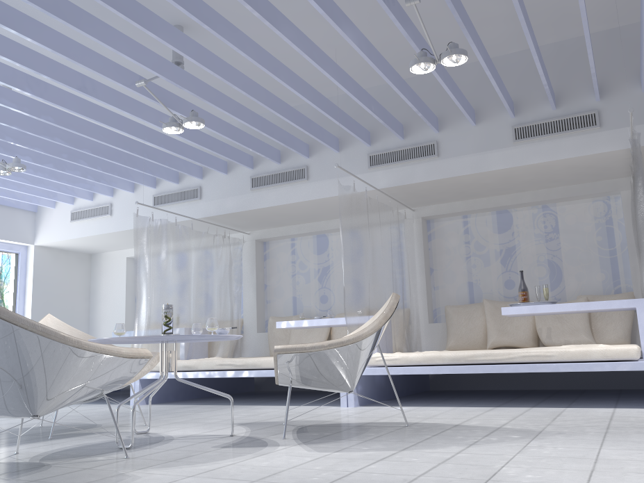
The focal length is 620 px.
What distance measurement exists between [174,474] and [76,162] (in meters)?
4.85

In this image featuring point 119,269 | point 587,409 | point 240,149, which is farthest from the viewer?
point 119,269

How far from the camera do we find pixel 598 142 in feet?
17.2

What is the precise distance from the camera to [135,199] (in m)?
7.55

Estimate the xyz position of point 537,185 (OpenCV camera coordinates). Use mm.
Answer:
(2149, -562, 6192)

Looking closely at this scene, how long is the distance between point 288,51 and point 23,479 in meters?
4.20

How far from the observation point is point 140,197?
24.7 feet

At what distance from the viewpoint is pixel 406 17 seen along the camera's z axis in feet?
13.3

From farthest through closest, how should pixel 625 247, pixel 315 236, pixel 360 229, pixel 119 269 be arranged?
pixel 119 269, pixel 315 236, pixel 625 247, pixel 360 229

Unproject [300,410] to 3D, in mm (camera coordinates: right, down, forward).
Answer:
(-165, 1292, 4714)

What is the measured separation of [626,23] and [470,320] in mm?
3055

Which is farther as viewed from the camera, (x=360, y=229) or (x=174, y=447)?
(x=360, y=229)

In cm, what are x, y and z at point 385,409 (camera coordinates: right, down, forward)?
(46, 124, 454)

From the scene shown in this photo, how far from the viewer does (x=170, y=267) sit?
21.2 ft

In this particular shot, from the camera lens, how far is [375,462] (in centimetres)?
238

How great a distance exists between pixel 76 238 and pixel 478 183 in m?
5.12

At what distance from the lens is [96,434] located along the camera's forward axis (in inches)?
141

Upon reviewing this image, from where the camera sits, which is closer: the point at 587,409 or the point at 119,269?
the point at 587,409

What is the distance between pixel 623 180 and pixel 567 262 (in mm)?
957

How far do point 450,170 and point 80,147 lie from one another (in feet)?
11.7

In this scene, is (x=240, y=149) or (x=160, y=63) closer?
(x=160, y=63)

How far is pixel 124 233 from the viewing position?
7.72m

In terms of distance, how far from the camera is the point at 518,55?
566 cm
